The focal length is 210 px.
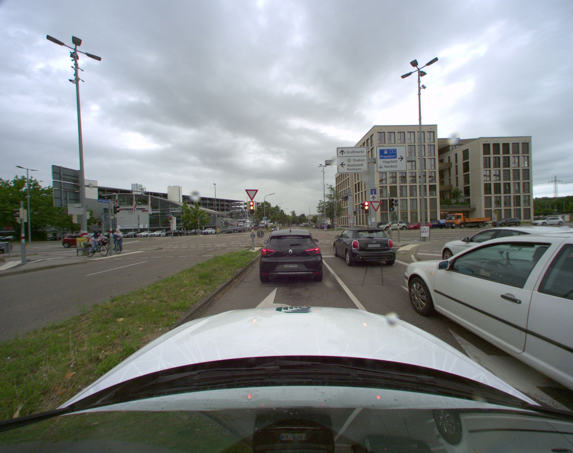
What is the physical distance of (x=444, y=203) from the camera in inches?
2346

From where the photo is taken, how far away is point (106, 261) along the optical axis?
1099 cm

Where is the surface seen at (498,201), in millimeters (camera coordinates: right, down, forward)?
(55870, -6399, 57582)

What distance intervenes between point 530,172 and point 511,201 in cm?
915

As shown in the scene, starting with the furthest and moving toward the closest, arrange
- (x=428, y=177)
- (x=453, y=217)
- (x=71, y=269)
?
(x=428, y=177) > (x=453, y=217) > (x=71, y=269)

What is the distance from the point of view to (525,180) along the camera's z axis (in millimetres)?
57738

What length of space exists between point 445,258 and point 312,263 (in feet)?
9.61

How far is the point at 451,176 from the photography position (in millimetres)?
67567

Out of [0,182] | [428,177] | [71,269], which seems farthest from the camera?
[428,177]

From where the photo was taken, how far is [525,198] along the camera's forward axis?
58477 mm

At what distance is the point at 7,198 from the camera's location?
39181mm

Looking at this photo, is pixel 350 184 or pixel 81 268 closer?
pixel 81 268

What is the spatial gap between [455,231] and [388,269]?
27.7 metres

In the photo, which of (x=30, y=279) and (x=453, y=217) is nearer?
(x=30, y=279)

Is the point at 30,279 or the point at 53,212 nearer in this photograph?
the point at 30,279

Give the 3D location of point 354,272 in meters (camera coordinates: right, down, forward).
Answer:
(2.11, 1.53, 7.07)

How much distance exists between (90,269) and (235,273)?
6766mm

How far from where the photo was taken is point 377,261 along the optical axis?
8730 millimetres

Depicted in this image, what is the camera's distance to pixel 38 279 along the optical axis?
711 centimetres

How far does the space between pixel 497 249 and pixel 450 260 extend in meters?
0.59

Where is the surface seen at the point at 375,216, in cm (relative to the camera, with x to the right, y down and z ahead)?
(2326, -228, 5863)

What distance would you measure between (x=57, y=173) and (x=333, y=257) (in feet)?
64.6

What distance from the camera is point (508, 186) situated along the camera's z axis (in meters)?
57.9
